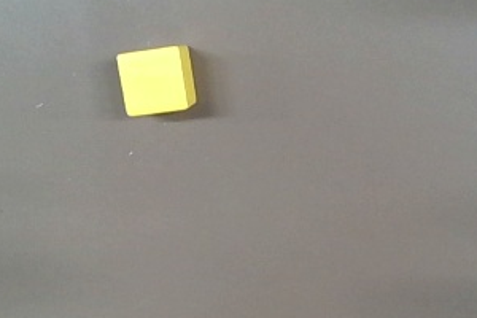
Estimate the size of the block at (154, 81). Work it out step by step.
Actual size ≈ 5.8 cm
Edge pixels: (121, 87), (193, 76)
Apparent size = sqrt((193 - 121)^2 + (87 - 76)^2) = 73 px
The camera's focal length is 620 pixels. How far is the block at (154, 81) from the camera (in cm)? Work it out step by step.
Distance = focal length * actual size / apparent size = 620 * 5.8 / 73 = 49.3 cm
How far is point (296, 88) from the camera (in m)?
0.520
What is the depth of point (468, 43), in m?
0.500
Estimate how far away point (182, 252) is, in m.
0.565
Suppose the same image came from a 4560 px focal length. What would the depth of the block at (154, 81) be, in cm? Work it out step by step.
Distance = focal length * actual size / apparent size = 4560 * 5.8 / 73 = 362.3 cm
